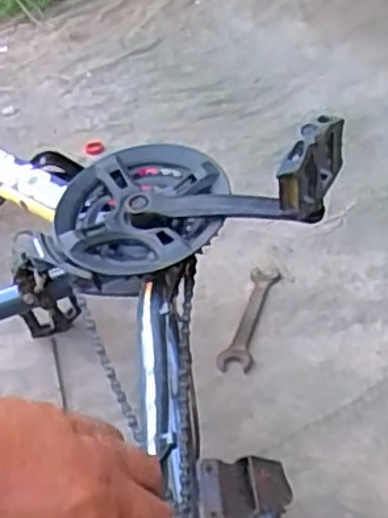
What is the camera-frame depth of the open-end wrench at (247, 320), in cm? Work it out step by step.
Edges: (266, 269), (224, 372)
Real size across the line of sight ≈ 14.3 cm
Apparent size = √((266 − 224)² + (372 − 269)²) = 111 px
Focal length ≈ 750 px
Distance = focal length × real size / apparent size = 750 × 14.3 / 111 = 96.6 cm
